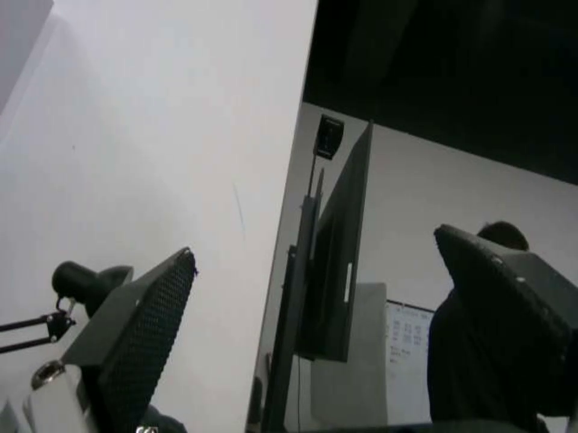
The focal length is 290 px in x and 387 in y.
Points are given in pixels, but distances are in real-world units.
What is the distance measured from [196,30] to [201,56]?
0.267 feet

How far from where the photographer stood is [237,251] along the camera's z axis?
2.667ft

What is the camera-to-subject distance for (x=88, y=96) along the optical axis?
2.952ft

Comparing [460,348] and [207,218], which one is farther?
[460,348]

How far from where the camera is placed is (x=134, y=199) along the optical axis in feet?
2.740

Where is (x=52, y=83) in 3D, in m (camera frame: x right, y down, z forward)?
(-0.769, -0.330, 0.910)

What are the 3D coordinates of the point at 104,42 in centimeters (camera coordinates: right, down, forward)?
(-62.4, -44.3, 94.3)

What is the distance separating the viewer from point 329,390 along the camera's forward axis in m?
1.830

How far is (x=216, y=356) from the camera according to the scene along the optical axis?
774mm

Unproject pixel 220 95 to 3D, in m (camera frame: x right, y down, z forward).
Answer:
(-0.227, -0.293, 0.901)

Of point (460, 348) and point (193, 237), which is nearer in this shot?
point (193, 237)

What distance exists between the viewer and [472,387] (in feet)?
3.481

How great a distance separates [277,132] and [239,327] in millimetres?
436

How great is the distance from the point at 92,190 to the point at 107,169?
61mm

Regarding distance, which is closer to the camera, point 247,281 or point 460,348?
point 247,281

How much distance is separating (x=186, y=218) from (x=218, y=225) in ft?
0.300

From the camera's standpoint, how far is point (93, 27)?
3.136 ft

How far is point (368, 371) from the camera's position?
5.324 ft

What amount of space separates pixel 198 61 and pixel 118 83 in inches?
10.23

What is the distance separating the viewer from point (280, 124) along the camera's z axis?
883mm

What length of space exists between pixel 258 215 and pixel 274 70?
361mm
